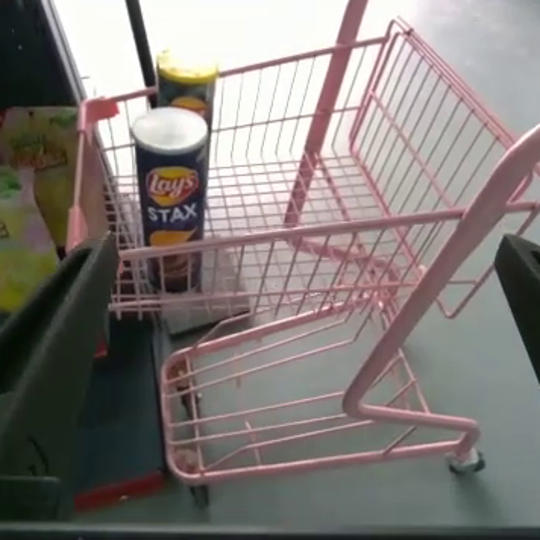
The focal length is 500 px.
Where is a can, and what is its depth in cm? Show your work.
Position in the image: (185, 75)
Opposite edges: (158, 85), (215, 92)
Apparent span = √((215 - 158)² + (92 - 85)²) = 57 px
Real span ≈ 6.3 cm
Depth = focal length · real span / apparent span = 500 · 6.3 / 57 = 55.3 cm
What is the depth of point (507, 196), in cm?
42.1
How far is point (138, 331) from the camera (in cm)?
111.8
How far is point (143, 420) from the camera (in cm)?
99.7
